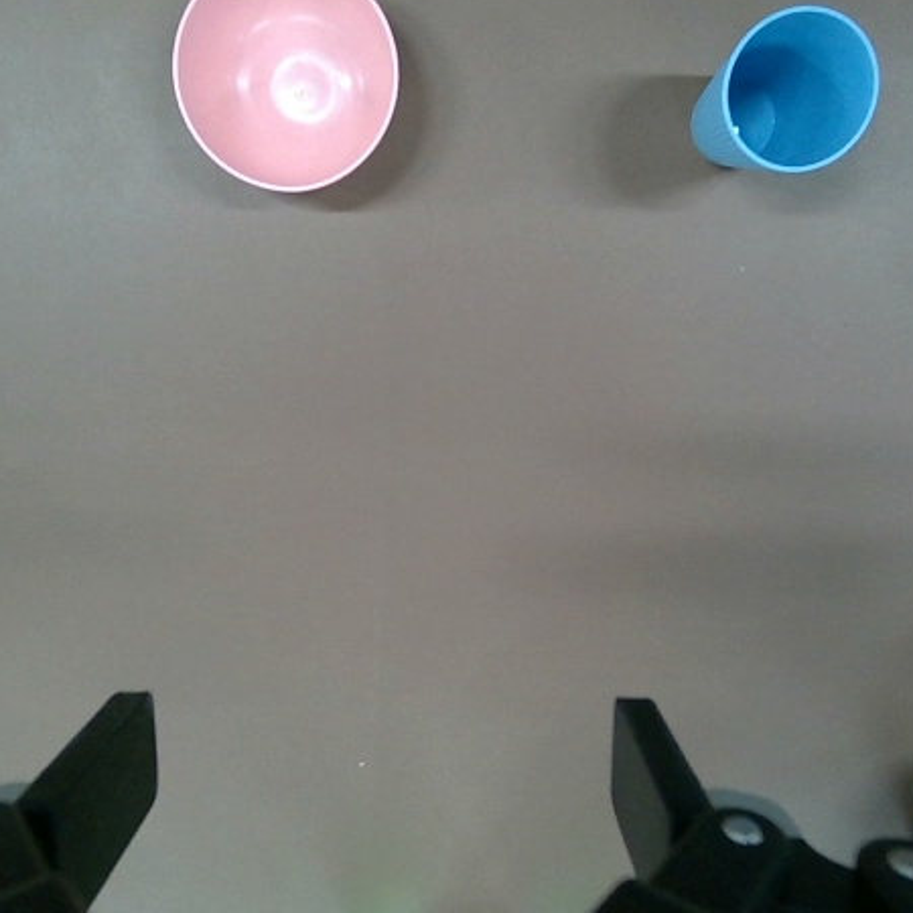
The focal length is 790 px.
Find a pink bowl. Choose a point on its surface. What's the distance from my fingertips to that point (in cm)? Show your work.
Where the fingertips would meet: at (391, 715), depth ≈ 16.4 cm
Pink bowl: at (287, 51), depth ≈ 49.7 cm
Forward = object depth - fingertip depth = 49.7 - 16.4 = 33.3 cm
Right of the fingertips ≈ -8.9 cm
Down from the fingertips ≈ -30.0 cm
Straight-line distance = √(forward² + right² + down²) = √(33.3² + (-8.9)² + (-30.0)²) = 45.7 cm
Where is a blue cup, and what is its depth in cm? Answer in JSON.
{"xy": [788, 106], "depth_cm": 49.3}
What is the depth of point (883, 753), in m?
0.613
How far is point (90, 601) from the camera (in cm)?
59.9
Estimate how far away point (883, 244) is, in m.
0.528
